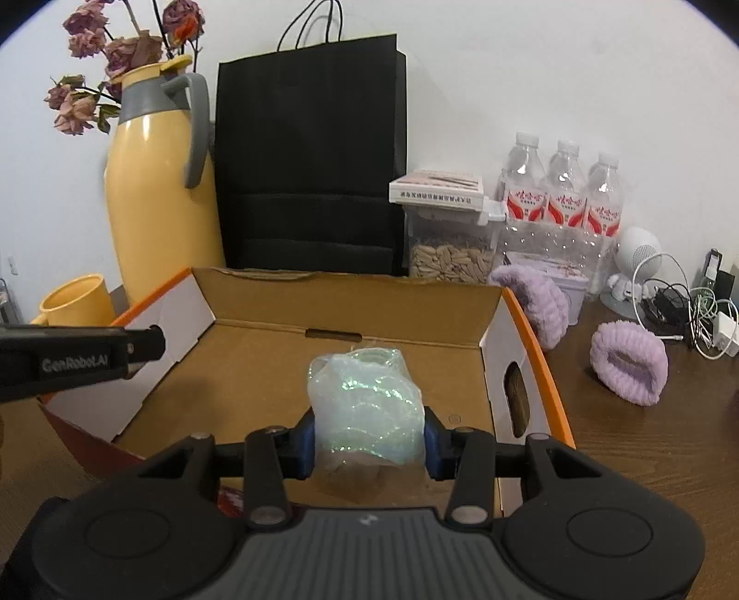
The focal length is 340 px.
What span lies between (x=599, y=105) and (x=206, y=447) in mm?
575

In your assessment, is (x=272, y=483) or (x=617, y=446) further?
(x=617, y=446)

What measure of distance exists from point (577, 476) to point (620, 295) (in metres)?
0.492

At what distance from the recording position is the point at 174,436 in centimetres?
23.0

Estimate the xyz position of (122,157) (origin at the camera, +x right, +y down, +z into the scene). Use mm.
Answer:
(-262, -186, 256)

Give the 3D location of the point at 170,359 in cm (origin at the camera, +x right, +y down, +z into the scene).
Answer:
(-19.2, 2.5, 28.8)

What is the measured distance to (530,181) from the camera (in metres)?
0.392

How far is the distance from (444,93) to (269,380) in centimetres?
43.1

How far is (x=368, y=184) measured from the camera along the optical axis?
370 millimetres

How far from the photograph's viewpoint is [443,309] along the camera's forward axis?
314 mm

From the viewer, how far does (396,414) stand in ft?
0.391

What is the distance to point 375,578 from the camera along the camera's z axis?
0.135 feet

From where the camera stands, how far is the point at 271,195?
1.341 feet

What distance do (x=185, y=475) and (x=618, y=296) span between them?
0.565m

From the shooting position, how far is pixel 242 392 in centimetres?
27.8

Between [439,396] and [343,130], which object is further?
[343,130]

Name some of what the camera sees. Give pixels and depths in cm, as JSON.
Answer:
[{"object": "open cardboard box", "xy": [350, 295], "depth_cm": 32.2}]

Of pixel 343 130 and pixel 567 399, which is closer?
pixel 567 399
